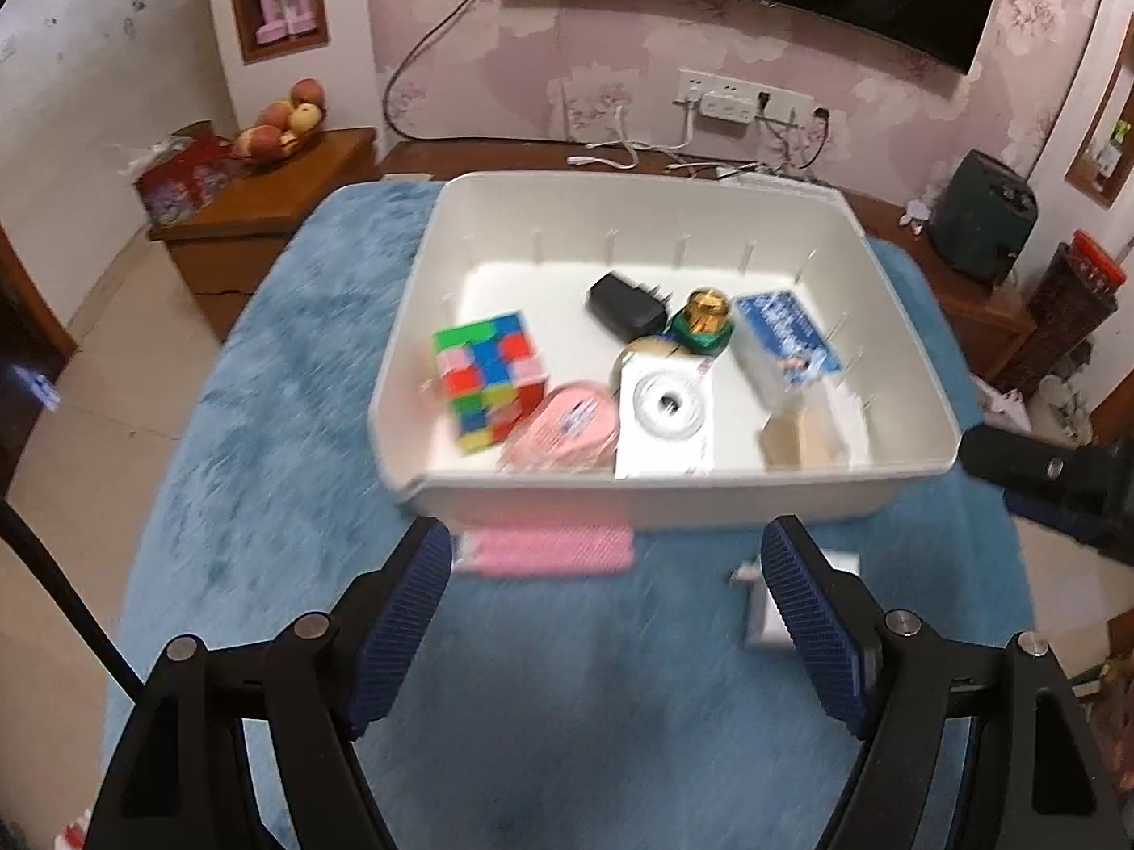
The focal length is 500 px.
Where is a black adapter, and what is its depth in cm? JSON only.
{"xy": [624, 306], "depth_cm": 34.8}
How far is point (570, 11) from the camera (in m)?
0.85
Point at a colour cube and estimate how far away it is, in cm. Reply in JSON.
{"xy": [488, 378], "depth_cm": 26.3}
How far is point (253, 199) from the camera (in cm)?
77.9
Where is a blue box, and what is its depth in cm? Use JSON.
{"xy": [795, 337], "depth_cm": 32.8}
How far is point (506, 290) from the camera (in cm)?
38.1
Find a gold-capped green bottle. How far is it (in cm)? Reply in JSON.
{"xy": [705, 321], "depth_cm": 33.1}
